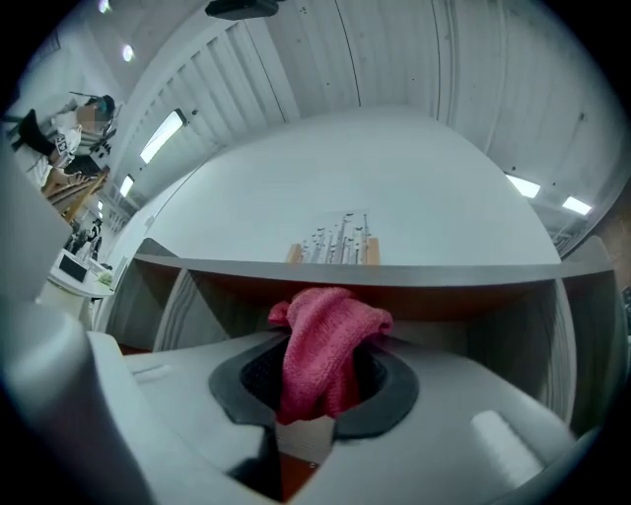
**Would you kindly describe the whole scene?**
A gripper holds a piece of fabric in front of a grey shelving unit with open compartments. Behind it are a plain white wall and a pale panelled ceiling with bright lights, and a cluttered area with assorted items is visible on the left.

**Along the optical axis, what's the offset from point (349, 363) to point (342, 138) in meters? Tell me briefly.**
Around 0.463 meters, I think.

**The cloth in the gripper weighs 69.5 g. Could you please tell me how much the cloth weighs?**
The cloth weighs 69.5 g.

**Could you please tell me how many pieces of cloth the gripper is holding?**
Just one.

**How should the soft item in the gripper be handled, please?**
Grip it firmly enough that it doesn't slip, and keep its loose ends from snagging on the shelf edges.

